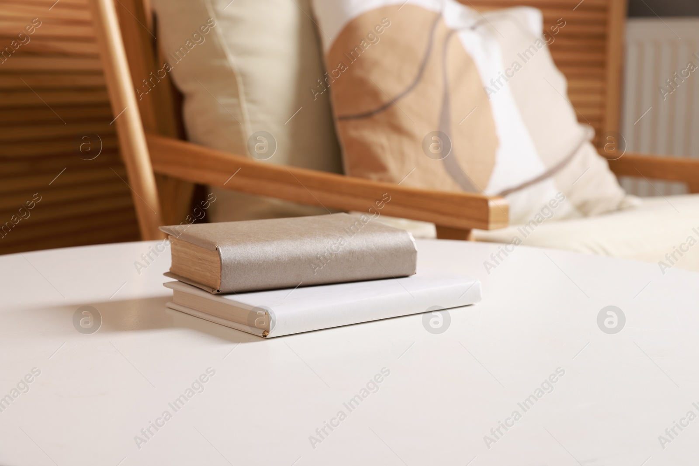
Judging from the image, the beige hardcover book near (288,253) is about 18.2 centimeters long.
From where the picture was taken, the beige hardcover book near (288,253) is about 74.9 centimeters away.
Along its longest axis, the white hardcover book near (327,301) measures 22.6 centimeters.
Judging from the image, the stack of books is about 23.0 centimeters long.
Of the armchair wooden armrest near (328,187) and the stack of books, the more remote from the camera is the armchair wooden armrest.
